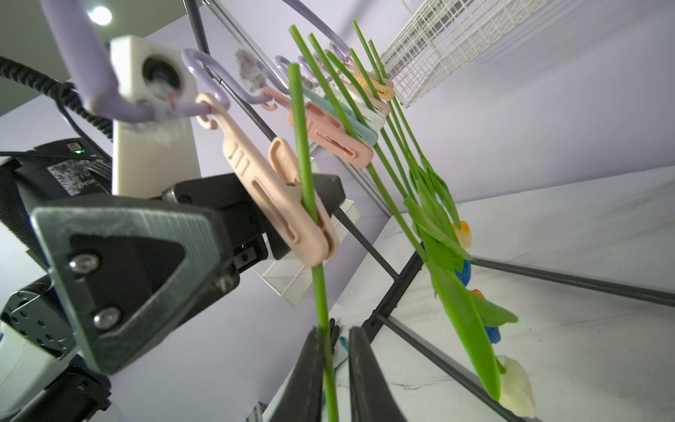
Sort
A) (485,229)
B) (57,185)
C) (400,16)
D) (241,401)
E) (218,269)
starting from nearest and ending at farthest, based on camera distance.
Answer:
(218,269), (57,185), (400,16), (485,229), (241,401)

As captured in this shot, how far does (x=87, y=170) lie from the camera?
16.1 cm

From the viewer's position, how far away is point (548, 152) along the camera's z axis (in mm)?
454

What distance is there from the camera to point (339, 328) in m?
0.652

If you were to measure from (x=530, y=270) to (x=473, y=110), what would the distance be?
30.4cm

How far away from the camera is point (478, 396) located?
315 mm

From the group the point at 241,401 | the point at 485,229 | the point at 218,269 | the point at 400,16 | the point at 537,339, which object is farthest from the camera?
the point at 241,401

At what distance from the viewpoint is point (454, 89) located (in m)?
0.487

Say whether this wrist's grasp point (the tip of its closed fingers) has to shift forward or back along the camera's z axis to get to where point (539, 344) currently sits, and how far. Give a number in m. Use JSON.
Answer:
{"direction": "forward", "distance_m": 0.216}

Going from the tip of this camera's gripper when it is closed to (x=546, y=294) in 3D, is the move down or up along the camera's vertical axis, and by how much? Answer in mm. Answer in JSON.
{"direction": "down", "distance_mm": 70}

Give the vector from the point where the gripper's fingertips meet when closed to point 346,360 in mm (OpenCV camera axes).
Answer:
(28, 280, 447)

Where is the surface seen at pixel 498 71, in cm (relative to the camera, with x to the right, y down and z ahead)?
(29.4, -22.3, 42.0)

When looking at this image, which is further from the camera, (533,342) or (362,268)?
(362,268)

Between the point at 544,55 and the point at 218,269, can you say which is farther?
the point at 544,55

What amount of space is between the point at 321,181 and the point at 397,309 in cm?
48.9

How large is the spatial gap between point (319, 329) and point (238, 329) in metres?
0.724

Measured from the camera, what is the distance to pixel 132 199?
8.3 centimetres

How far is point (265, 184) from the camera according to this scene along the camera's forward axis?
0.300 ft

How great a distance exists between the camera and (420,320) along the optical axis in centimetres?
47.6

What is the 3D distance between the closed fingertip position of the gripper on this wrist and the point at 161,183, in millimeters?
132

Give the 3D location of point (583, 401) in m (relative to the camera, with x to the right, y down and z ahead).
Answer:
(0.265, 0.193, 0.251)

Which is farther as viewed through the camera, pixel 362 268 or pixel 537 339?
pixel 362 268

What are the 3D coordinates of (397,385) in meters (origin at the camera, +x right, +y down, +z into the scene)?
(0.113, 0.293, 0.415)

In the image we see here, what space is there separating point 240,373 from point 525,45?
0.946m

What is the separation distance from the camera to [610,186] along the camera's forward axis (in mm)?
384

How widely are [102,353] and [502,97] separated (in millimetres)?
589

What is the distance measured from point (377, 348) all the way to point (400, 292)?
0.416ft
